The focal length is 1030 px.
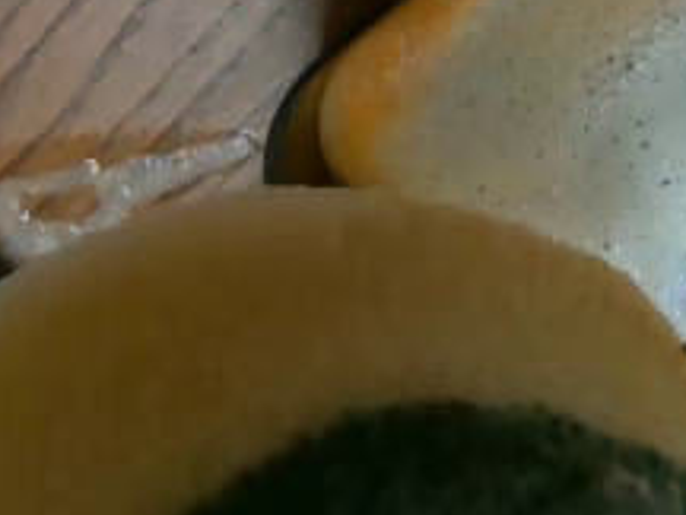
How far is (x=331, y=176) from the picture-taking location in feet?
0.647

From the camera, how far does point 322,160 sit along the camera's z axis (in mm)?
195

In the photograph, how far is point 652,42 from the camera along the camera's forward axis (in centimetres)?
18.8

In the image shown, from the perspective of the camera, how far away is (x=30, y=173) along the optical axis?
0.220 meters

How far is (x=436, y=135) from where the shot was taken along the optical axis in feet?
0.640

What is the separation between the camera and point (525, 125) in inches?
7.69

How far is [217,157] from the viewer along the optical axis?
0.708ft
